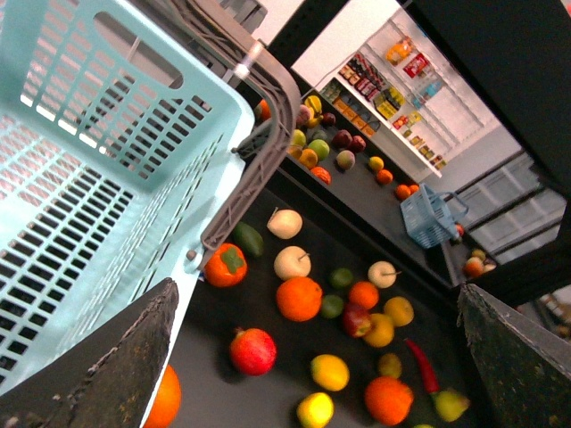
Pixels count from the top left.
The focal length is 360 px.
The pale teal basket seen at [108, 160] is located 43.2cm from the end effector's fingertips.
